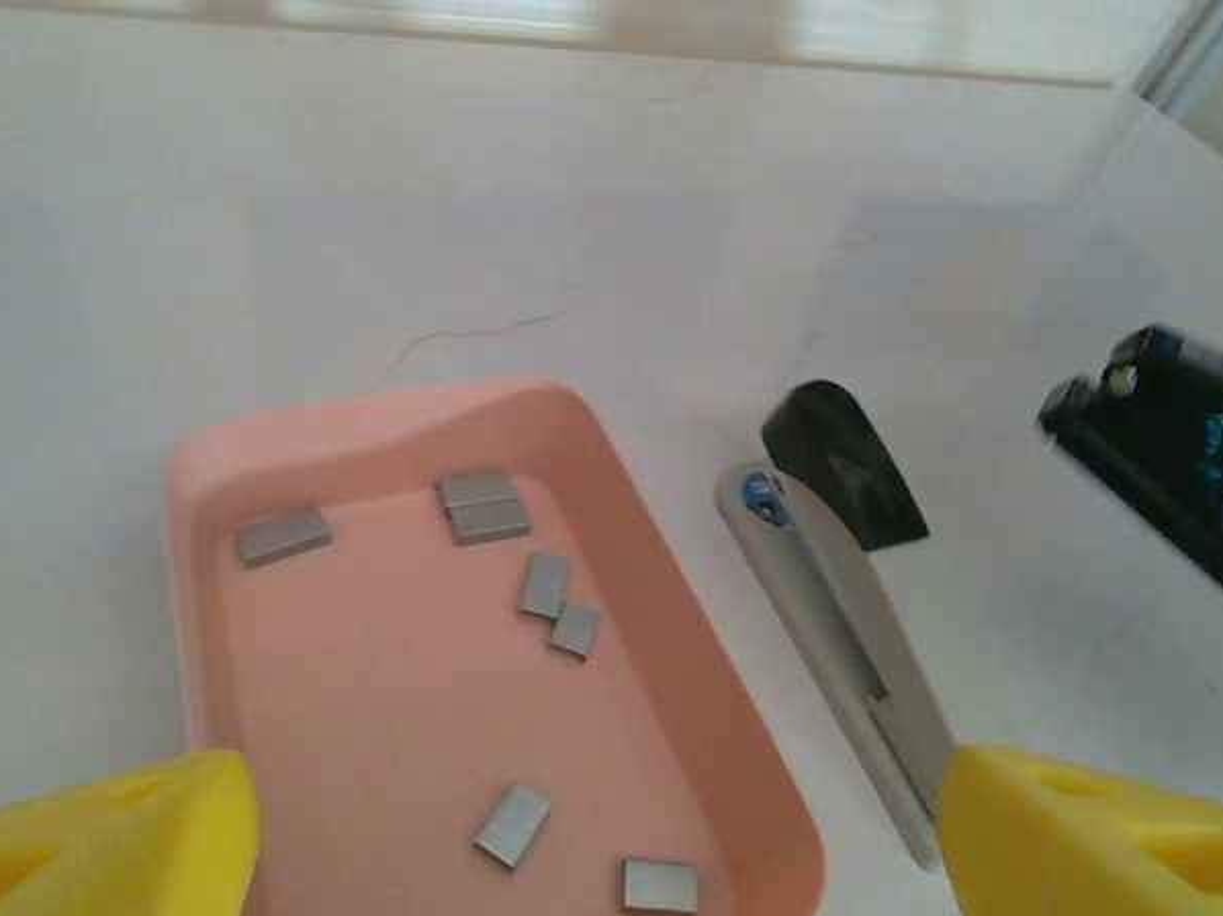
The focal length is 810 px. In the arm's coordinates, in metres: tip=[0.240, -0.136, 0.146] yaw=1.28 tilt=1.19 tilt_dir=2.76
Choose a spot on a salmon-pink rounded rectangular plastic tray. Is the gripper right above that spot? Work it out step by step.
Salmon-pink rounded rectangular plastic tray: pixel (381, 683)
Going straight down, the gripper lands: below the image
Error right in the image ≈ -0.036 m
Error up in the image ≈ 0.078 m
Image right, in the arm's axes = (cos(yaw), sin(yaw)) = (cos(1.28), sin(1.28)) = (0.287, 0.958)
Image up, in the arm's axes = (-sin(yaw), cos(yaw)) = (-0.958, 0.287)
Move = error right · image right + error up · image up = -0.036 · (0.287, 0.958) + 0.078 · (-0.958, 0.287) = (-0.085, -0.012) m
Target = tip + move = (0.240, -0.136) + (-0.085, -0.012) = (0.155, -0.148) m
Length of the move = √((-0.085)² + (-0.012)²) = 0.086 m
Lined up (within 0.02 m)? 0.086 ≥ 0.02, so no
